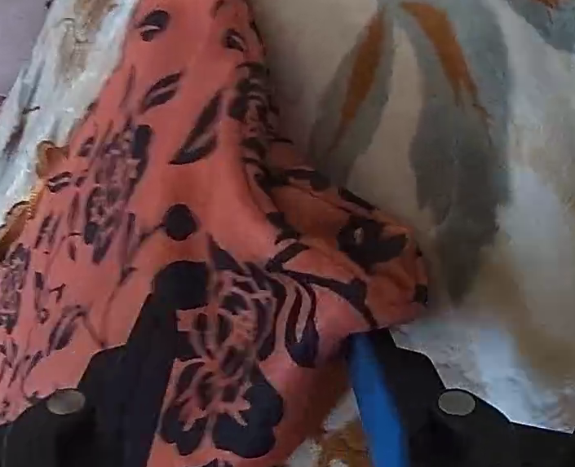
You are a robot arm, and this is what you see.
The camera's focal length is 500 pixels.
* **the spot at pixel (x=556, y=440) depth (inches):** 3
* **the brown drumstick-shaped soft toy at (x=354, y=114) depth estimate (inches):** Not in the image
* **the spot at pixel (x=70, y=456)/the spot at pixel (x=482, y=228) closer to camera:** spot at pixel (x=70, y=456)
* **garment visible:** Yes
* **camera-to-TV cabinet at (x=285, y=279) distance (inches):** Not in frame
